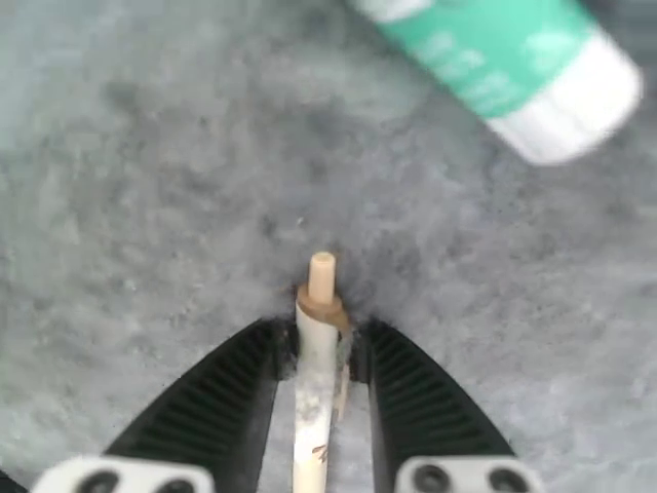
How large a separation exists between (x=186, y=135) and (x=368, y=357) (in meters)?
0.064

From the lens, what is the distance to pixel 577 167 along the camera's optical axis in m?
0.087

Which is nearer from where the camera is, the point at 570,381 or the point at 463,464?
the point at 463,464

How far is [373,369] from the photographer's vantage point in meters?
0.106

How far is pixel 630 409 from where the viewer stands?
0.126 meters

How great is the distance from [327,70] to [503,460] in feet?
0.240

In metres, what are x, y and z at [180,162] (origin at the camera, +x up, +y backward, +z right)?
(0.017, -0.093, -0.031)

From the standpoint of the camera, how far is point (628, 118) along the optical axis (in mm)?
81

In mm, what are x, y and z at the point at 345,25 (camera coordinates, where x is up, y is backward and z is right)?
(36, -75, 1)

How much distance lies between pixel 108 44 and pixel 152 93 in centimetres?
1.0

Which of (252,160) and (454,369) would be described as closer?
(252,160)

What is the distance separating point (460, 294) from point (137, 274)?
0.253 feet

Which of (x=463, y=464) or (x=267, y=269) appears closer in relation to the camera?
(x=463, y=464)

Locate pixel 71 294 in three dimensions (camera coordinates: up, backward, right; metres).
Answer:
(-0.012, -0.118, -0.067)

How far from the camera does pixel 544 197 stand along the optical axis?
0.091 m

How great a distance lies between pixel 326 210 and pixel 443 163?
0.025 metres

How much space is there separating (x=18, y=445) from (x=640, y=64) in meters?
0.215

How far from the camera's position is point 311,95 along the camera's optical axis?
82 mm

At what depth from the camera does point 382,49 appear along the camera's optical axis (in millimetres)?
77

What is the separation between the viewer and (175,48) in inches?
3.11

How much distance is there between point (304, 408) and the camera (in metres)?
0.125
